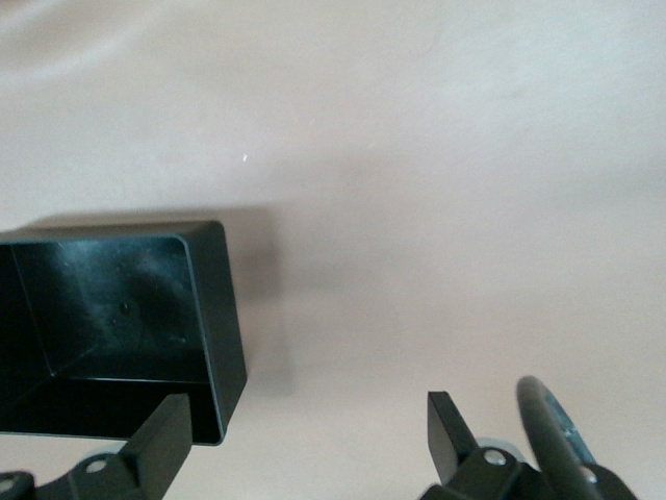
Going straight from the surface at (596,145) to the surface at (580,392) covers 27.7 cm.
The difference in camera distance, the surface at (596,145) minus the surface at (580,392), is -7.5 cm.
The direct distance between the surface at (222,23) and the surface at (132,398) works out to 43.5 cm.
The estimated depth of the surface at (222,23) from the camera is 40.6 cm.
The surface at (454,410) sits 13.1 cm from the camera.
